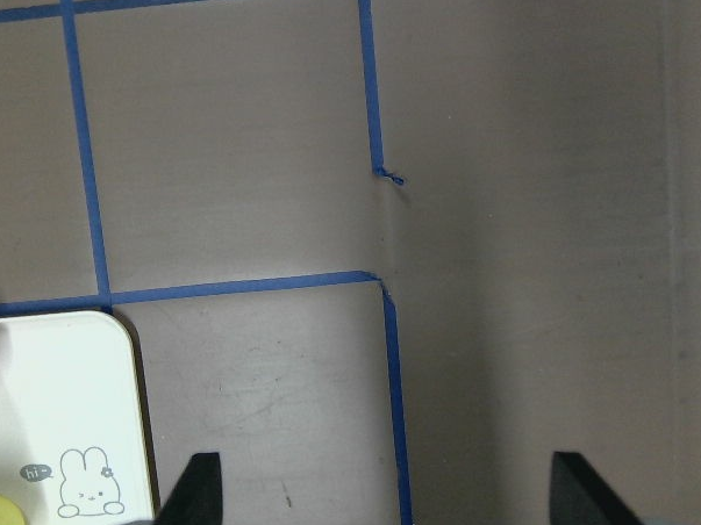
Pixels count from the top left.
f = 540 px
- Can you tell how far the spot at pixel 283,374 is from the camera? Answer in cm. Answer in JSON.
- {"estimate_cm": 46}
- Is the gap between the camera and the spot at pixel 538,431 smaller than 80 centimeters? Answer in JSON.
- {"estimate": true}
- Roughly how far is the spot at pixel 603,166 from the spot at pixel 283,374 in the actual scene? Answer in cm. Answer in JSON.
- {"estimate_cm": 32}
